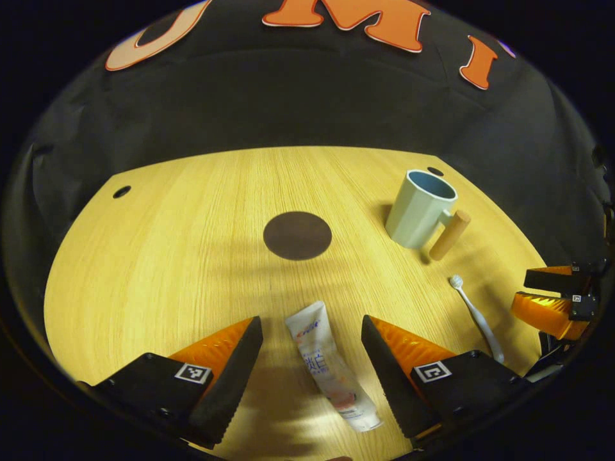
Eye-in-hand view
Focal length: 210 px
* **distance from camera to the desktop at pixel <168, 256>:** 20 cm
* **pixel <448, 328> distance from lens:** 16 cm
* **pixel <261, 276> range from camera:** 20 cm
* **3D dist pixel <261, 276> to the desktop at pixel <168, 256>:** 12 cm
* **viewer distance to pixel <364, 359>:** 14 cm
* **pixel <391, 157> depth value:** 46 cm
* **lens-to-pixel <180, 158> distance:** 39 cm
